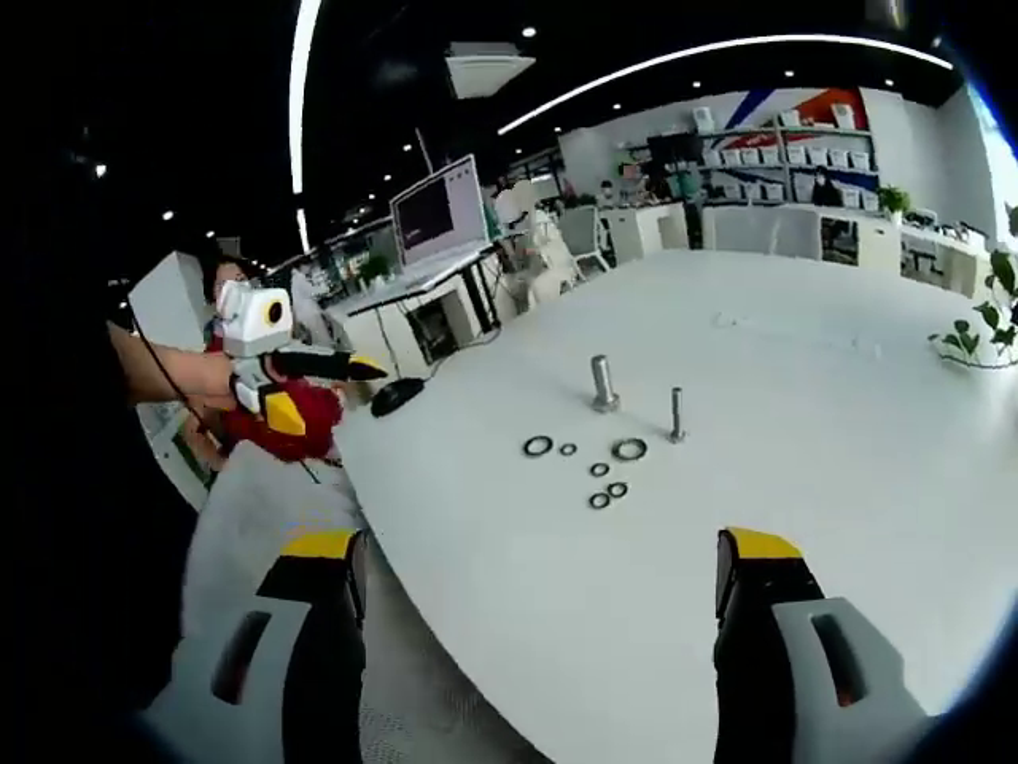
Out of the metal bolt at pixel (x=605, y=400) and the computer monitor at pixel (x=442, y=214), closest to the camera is the metal bolt.
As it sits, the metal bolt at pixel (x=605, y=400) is 0.066 meters tall.
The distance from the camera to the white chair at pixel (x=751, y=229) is 0.834 meters.
